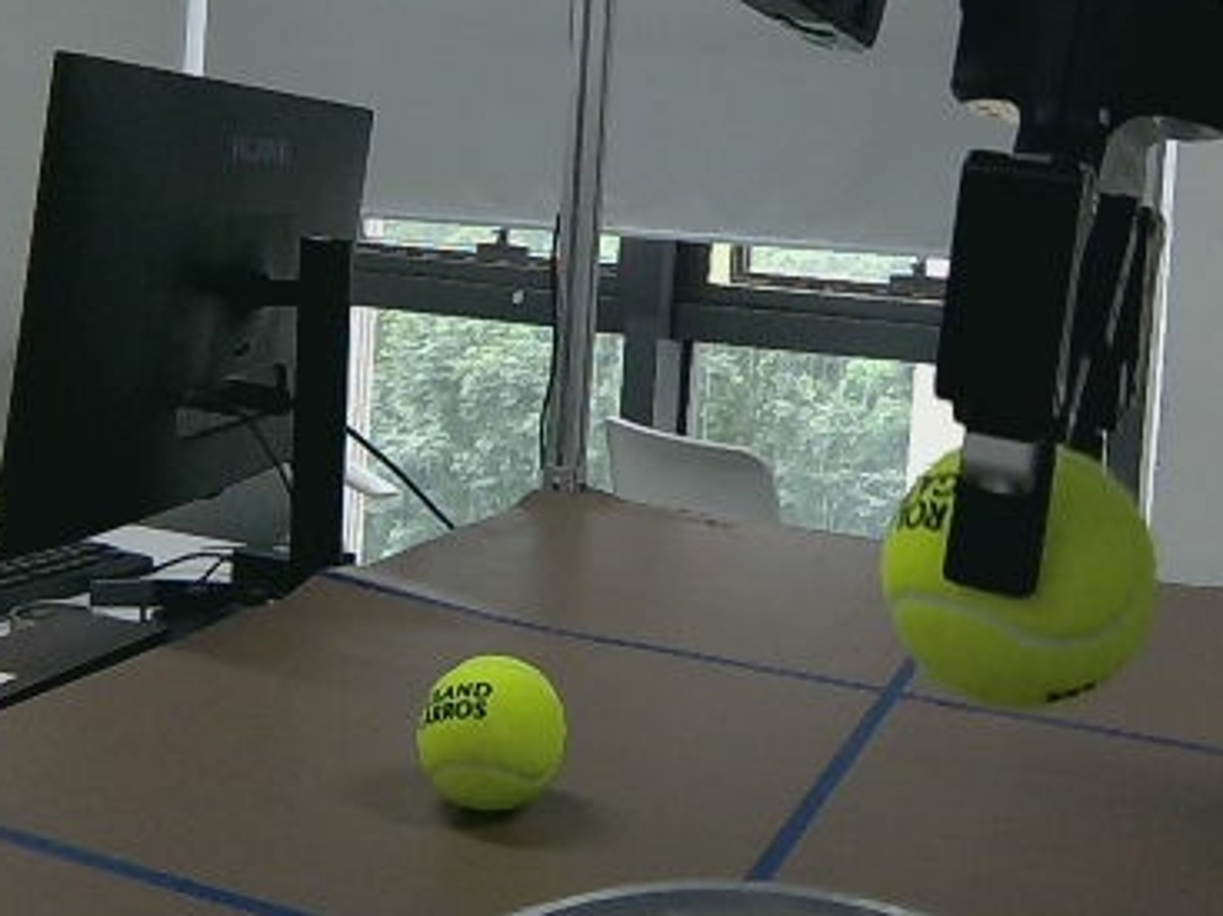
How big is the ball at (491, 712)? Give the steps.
Physical span ≈ 6.6 cm
Endpoints: (491, 657), (491, 811)
Span in the image = 811 - 657 = 154 px
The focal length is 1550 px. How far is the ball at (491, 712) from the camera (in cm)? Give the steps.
Distance = focal length · physical span / span in the image = 1550 · 6.6 / 154 = 66.4 cm
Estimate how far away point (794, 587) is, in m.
1.120
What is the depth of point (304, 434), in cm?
117.1
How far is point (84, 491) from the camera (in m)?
1.003
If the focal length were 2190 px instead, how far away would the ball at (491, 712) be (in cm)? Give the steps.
Distance = focal length · physical span / span in the image = 2190 · 6.6 / 154 = 93.9 cm
